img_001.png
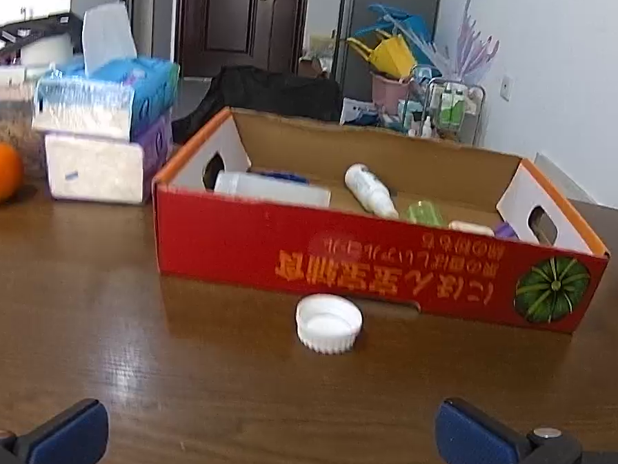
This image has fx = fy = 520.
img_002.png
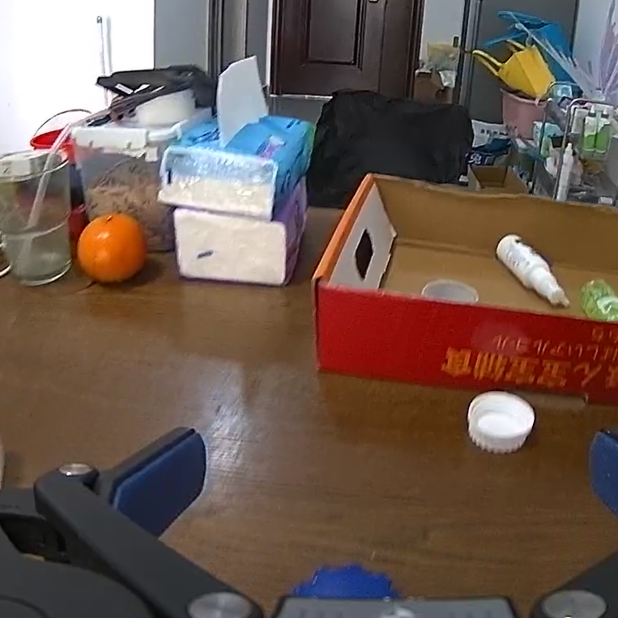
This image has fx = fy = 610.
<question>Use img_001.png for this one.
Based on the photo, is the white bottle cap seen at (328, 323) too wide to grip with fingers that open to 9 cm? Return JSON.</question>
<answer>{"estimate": false}</answer>
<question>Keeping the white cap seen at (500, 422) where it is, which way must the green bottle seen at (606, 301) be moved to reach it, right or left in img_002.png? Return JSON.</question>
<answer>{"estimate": "left"}</answer>
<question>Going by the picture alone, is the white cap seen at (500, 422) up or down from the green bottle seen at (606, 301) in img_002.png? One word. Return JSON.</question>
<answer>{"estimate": "down"}</answer>
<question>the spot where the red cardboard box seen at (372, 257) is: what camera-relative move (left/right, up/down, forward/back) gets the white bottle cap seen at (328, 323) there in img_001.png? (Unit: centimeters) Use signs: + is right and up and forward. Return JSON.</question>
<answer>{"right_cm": 3.2, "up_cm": 4.1, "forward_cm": 2.2}</answer>
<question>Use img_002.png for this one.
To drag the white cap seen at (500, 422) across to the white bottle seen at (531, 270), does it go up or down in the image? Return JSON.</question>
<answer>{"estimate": "up"}</answer>
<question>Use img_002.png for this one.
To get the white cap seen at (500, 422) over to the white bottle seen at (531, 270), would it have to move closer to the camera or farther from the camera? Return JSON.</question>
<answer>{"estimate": "farther"}</answer>
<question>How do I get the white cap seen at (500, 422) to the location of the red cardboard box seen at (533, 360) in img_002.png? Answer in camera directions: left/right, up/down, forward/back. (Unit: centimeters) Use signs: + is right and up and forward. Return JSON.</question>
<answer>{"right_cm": 2.6, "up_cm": 3.5, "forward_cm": 2.9}</answer>
